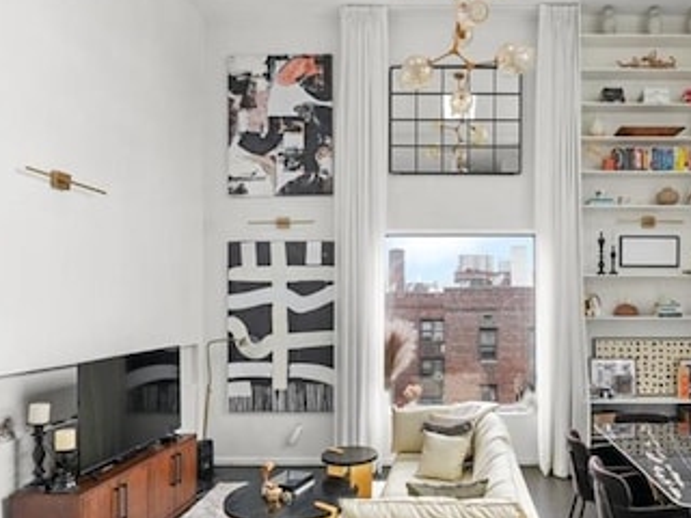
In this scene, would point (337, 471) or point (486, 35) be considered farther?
point (486, 35)

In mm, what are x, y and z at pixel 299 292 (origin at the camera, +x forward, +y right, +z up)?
(6648, -416, -343)

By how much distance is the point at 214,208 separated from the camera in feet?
22.5

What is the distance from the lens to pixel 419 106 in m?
6.54

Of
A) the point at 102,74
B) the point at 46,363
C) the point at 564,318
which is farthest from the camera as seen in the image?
the point at 564,318

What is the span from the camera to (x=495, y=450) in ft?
14.3

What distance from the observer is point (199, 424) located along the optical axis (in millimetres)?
6614

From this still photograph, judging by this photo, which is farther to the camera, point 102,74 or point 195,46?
point 195,46

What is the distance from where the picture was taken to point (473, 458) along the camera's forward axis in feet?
16.1

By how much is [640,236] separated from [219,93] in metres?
4.38

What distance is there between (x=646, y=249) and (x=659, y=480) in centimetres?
330

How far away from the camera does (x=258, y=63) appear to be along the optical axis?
22.6 feet

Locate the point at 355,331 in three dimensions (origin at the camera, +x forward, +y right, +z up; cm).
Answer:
(631, 12, -70)

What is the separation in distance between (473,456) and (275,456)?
2406mm

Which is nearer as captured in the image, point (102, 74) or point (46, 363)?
point (46, 363)

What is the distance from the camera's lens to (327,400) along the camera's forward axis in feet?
21.6

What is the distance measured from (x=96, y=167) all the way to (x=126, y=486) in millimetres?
2129

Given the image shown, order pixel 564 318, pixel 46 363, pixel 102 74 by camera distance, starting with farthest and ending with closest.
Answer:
pixel 564 318, pixel 102 74, pixel 46 363

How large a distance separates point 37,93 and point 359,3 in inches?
130

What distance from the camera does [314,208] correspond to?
6.68 meters

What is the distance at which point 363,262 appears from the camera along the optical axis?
6.32m

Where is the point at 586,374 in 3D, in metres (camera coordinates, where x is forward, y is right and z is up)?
(5.80, 2.24, -1.08)

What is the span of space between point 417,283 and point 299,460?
6.89ft
